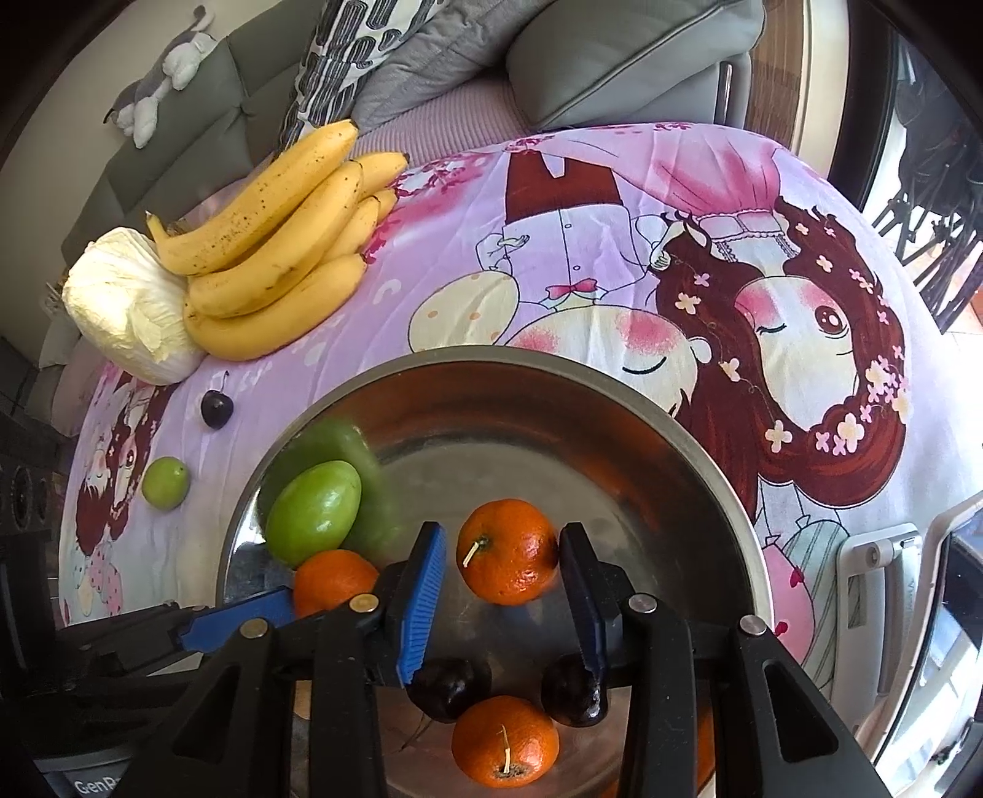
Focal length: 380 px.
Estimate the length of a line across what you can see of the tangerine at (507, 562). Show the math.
Real span ≈ 3.6 cm
Opposite edges: (507, 498), (507, 606)
Span in pixels = 606 - 498 = 108 px
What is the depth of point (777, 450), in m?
0.13
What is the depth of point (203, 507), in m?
0.20
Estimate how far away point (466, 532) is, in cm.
12.0
